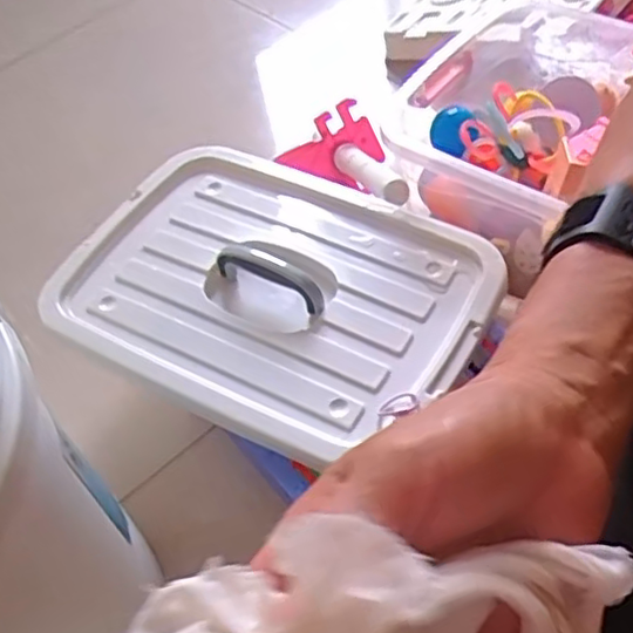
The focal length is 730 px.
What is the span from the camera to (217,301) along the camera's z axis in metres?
0.72

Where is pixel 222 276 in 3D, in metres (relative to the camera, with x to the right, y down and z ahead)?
(-0.088, -0.034, 0.733)

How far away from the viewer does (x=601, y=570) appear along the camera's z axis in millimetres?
188

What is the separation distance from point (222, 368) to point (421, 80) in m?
0.37

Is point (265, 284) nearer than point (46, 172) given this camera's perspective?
Yes

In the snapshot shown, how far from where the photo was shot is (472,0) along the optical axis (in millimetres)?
1073

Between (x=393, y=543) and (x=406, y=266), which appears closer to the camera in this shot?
(x=393, y=543)

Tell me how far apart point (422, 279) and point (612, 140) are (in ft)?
1.25

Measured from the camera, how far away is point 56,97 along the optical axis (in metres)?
1.17

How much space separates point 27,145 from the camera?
1.12 m

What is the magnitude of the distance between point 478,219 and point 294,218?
0.19 m

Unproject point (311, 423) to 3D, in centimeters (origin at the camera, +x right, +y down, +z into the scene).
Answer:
(-0.3, 9.3, 61.6)

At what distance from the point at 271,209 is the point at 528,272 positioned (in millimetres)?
273

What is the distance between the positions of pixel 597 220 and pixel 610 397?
80 millimetres

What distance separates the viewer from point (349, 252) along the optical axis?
0.73 m

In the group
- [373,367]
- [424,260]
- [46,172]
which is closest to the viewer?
[373,367]

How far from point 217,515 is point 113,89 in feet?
2.50

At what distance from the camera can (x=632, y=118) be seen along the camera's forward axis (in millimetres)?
323

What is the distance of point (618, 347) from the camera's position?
24.1cm

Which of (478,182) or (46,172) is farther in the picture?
(46,172)

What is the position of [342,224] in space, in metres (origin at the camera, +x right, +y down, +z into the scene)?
(0.029, -0.087, 0.753)

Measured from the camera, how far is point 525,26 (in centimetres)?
96.1

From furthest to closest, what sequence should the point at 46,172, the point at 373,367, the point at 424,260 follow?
the point at 46,172 > the point at 424,260 > the point at 373,367
